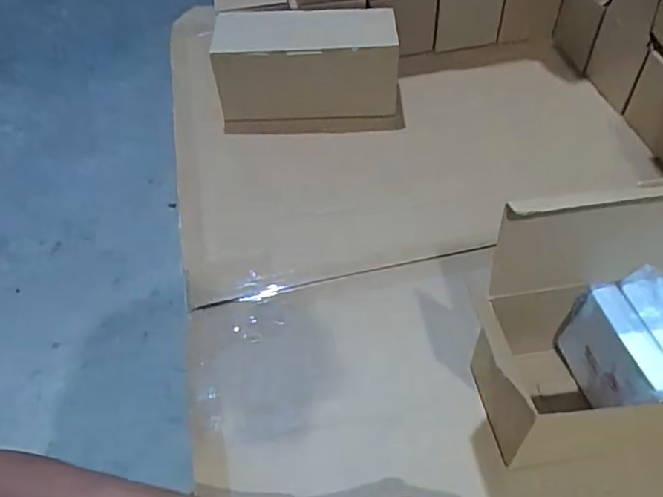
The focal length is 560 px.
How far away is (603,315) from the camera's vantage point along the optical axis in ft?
1.340

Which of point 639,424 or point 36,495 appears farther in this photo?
point 639,424

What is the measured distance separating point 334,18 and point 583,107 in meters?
0.340

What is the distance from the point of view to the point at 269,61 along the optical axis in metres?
0.636

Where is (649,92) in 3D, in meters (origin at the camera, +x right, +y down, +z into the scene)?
(0.381, -0.187, 0.649)

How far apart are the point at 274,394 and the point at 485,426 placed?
6.86 inches

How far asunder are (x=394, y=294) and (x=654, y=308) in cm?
21.6

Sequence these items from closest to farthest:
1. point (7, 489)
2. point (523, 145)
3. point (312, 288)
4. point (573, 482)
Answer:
point (7, 489), point (573, 482), point (312, 288), point (523, 145)

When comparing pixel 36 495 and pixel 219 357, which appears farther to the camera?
pixel 219 357

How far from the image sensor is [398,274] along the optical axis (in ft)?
1.786

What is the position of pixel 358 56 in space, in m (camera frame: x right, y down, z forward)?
(0.032, -0.220, 0.629)

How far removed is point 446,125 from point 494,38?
0.181 metres

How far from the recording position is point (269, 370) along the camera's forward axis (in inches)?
19.32

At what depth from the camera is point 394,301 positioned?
1.715 feet

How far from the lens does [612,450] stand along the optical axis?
0.420 meters

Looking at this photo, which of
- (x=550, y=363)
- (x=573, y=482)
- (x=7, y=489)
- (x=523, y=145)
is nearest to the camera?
(x=7, y=489)

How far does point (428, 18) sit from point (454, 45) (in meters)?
0.071

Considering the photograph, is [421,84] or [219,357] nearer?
[219,357]

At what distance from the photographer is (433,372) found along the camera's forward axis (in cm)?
48.0

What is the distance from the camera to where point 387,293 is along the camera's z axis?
52.8 cm

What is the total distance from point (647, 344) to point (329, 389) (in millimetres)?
247

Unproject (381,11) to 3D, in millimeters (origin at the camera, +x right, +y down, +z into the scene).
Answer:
(63, -297, 683)

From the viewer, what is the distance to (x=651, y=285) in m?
0.409
